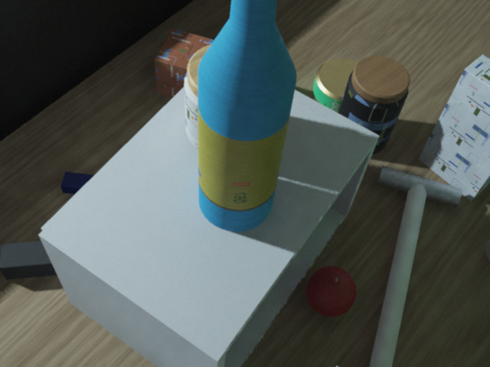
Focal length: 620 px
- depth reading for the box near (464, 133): 79.2 centimeters
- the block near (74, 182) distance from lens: 81.5 centimeters
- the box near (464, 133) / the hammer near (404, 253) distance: 17.3 centimeters
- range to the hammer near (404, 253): 77.7 centimeters
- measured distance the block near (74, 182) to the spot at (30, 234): 8.7 centimeters
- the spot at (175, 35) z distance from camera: 89.2 centimeters
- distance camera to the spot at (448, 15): 105.9 centimeters
